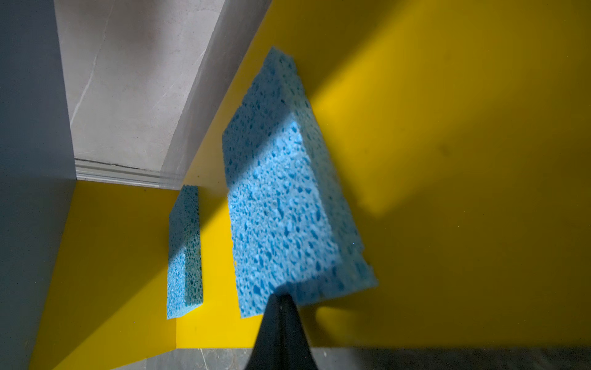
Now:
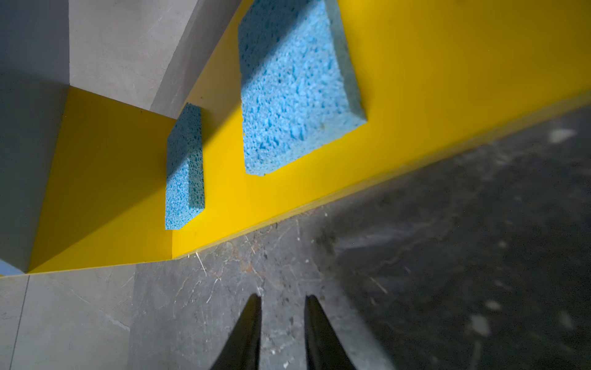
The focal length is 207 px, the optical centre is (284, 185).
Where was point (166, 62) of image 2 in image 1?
[173, 128]
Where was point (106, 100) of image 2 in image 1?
[111, 187]
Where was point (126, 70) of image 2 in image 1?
[138, 139]
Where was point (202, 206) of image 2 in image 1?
[200, 300]
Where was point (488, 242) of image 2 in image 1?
out of view
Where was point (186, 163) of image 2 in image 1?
[182, 251]
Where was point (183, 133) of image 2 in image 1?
[182, 217]
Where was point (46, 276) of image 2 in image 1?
hidden
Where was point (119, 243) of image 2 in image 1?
[120, 341]
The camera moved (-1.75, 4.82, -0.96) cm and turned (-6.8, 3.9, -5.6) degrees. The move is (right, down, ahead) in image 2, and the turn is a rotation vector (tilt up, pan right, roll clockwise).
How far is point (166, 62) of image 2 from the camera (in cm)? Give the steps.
Match in image 1: (173, 128)
Lens distortion: small, but non-square pixels can throw off triangulation
Depth by eye ≈ 48.4 cm
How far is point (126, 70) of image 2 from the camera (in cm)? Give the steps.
Match in image 1: (138, 139)
Lens distortion: small, but non-square pixels can throw off triangulation
Depth by eye ≈ 49.8 cm
